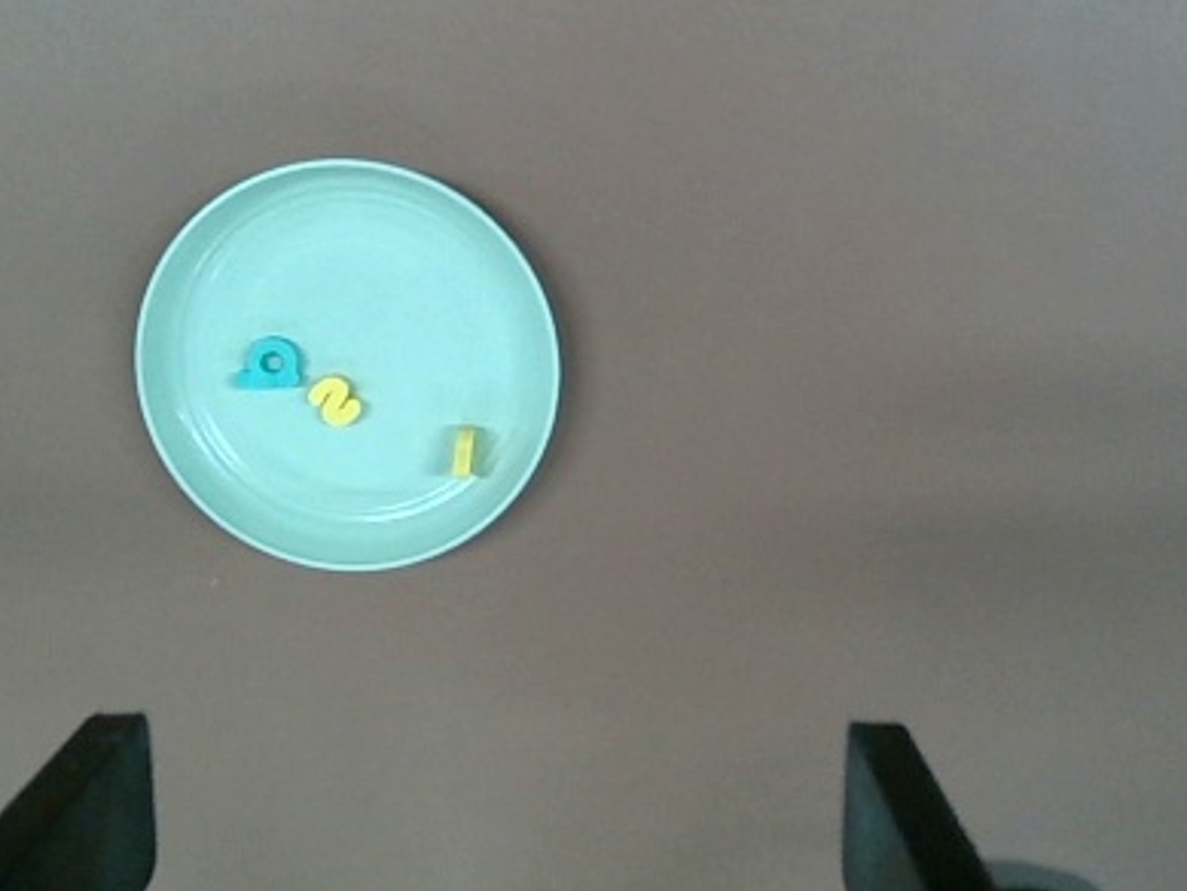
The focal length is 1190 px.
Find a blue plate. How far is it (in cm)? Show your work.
Pixel: (367, 276)
Endpoints: (197, 214), (497, 514)
Apparent size = sqrt((497 - 197)^2 + (514 - 214)^2) = 424 px
Real size ≈ 19.9 cm
Distance from the camera = focal length * real size / apparent size = 1190 * 19.9 / 424 = 55.9 cm
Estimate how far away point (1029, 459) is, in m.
0.59
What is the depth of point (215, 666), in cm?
61.2
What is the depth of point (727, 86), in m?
0.55
